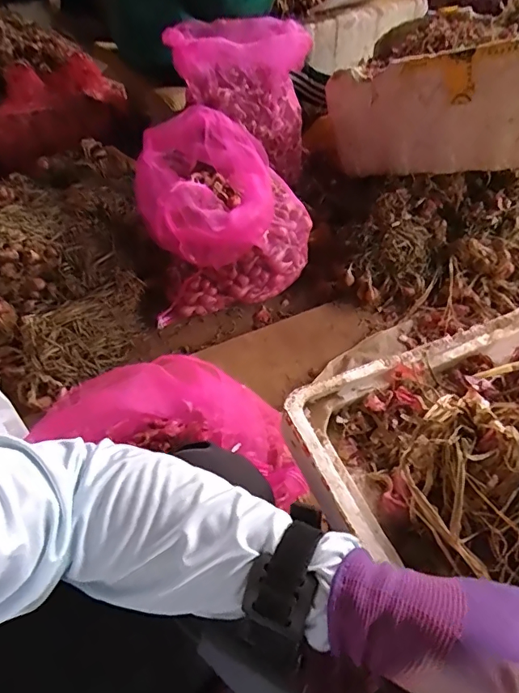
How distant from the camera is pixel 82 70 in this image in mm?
1577

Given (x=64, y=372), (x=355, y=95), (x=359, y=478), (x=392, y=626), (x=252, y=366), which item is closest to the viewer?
(x=392, y=626)

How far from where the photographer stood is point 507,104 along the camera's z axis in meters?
1.063

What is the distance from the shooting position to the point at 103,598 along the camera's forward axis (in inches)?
11.89

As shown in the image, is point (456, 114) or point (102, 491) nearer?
point (102, 491)

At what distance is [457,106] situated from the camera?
3.632 ft

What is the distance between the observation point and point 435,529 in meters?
0.362

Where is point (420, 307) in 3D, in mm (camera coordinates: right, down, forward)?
(362, -88, 1065)

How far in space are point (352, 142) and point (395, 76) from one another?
19.2 centimetres

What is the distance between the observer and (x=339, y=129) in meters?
1.284

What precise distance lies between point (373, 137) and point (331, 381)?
102.3cm

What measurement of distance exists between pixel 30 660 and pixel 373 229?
994mm

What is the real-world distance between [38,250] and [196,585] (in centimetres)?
93.6

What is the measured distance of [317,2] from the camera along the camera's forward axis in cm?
157.3

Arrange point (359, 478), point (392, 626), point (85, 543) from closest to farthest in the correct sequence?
point (392, 626), point (85, 543), point (359, 478)

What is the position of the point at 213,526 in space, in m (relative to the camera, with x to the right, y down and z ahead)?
(-0.027, 0.106, 0.279)

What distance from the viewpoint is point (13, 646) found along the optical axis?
0.390 meters

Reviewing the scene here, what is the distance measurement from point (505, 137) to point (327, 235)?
1.539ft

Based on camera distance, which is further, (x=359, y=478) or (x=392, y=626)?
(x=359, y=478)

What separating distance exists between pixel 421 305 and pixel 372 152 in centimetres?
48.7

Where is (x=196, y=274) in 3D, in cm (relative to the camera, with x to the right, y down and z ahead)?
(-13.9, -15.8, 104.9)

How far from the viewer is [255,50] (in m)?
1.089
